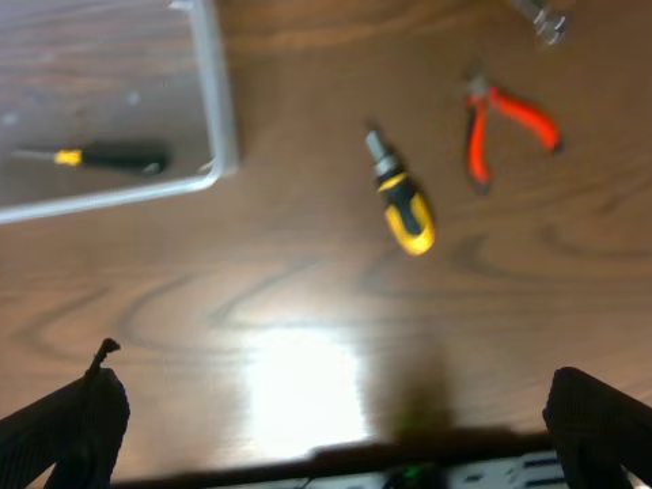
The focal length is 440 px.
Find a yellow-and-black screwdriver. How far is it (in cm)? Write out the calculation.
Pixel: (408, 211)
Edge pixels: (381, 135), (420, 253)
Apparent size = sqrt((420 - 381)**2 + (253 - 135)**2) = 124 px
Real size ~ 11.0 cm
Depth = focal length * real size / apparent size = 440 * 11.0 / 124 = 39.0 cm
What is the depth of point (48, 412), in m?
0.072
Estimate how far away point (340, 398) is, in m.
0.424
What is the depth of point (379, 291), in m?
0.409
